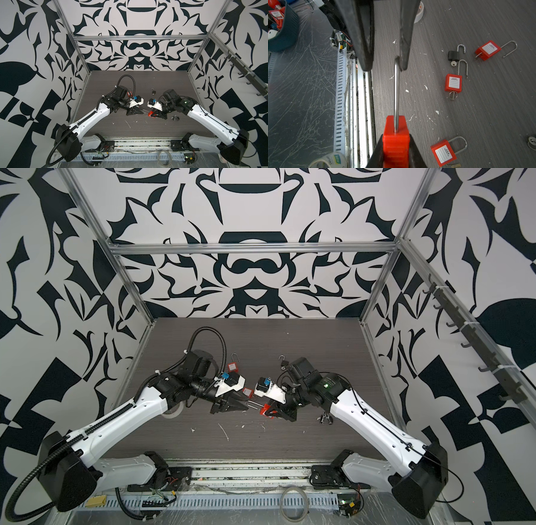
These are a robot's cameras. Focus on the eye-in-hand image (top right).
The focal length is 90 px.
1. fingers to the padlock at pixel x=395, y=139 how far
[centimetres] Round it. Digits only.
3
